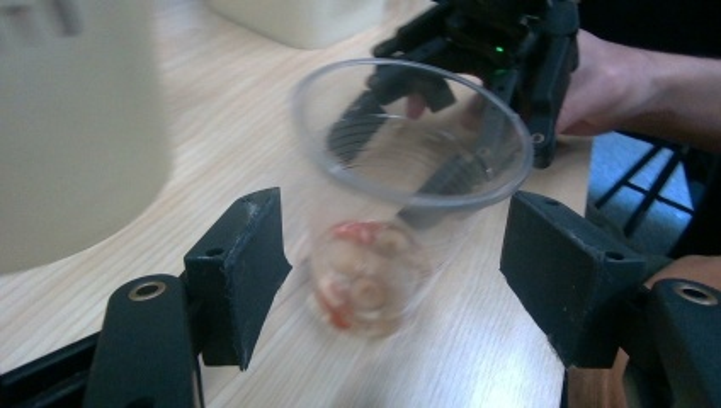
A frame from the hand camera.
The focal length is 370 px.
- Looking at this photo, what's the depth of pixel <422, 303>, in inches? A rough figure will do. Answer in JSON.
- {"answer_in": 7}
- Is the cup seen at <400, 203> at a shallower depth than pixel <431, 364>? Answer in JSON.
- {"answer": true}
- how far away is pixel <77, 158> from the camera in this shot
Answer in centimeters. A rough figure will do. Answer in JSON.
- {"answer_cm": 14}
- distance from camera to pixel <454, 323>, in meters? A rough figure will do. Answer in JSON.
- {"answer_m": 0.17}
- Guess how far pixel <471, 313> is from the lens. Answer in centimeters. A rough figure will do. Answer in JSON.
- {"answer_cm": 17}
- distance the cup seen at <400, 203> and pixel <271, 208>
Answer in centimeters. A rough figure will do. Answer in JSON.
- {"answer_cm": 3}
